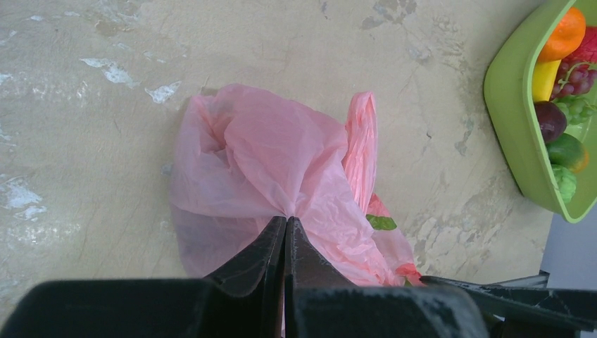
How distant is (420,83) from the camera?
40.6 centimetres

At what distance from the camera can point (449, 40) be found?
1.375 feet

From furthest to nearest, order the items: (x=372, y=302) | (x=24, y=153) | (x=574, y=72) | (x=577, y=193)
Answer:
(x=577, y=193) → (x=574, y=72) → (x=24, y=153) → (x=372, y=302)

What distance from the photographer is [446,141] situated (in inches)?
17.68

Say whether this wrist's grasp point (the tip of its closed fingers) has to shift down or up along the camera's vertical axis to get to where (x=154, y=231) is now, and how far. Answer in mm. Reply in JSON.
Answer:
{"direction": "down", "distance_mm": 32}

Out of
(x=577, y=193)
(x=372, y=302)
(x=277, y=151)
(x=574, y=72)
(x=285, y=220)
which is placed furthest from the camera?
(x=577, y=193)

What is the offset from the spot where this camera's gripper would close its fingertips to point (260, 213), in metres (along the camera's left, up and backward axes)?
(0.014, 0.002, -0.009)

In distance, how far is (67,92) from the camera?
0.237 meters

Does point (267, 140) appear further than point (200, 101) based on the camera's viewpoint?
No

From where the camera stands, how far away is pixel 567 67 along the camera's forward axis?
49.1 cm

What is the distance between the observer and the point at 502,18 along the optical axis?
1.517ft

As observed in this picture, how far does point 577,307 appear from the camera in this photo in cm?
17.5

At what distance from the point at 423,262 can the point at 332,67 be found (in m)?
0.330

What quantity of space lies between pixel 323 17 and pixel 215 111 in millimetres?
171

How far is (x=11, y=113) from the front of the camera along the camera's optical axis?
0.224 metres

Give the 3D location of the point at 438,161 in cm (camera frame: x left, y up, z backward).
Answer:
(-20.1, 1.5, -44.8)

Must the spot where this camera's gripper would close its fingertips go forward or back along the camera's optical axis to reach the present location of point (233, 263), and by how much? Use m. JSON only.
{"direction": "back", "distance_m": 0.062}

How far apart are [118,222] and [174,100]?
0.120 metres

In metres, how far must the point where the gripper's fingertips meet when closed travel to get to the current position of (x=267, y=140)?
0.048

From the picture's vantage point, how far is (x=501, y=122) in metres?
0.464

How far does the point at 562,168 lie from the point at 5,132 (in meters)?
0.736

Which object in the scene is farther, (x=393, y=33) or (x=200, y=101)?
(x=393, y=33)

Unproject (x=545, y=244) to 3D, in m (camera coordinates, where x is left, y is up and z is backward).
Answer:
(-0.536, -0.162, -0.661)

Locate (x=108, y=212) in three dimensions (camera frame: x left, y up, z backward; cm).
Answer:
(17.2, -3.6, -26.4)

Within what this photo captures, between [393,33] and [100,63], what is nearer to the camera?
[100,63]

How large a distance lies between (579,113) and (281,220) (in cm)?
62.1
